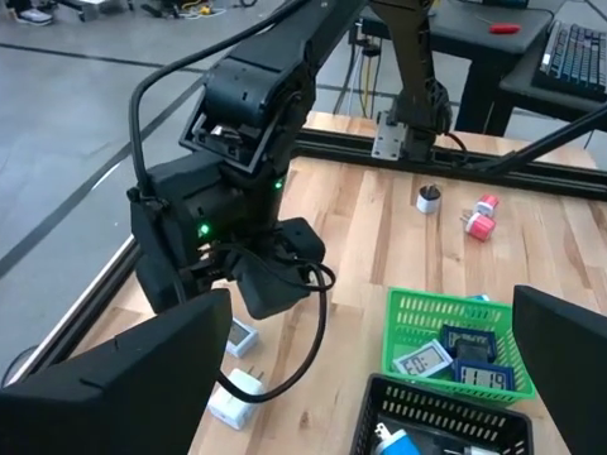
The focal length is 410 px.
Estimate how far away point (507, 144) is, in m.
0.828
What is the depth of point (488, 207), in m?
0.641
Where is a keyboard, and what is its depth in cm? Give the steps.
Position in the image: (573, 70)
Endpoints: (544, 52), (606, 67)
Size in the image = sqrt((606 - 544)^2 + (67 - 52)^2) = 64 px
Real size ≈ 13.9 cm
Distance from the camera = focal length * real size / size in the image = 410 * 13.9 / 64 = 89.0 cm
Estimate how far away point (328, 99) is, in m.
2.760
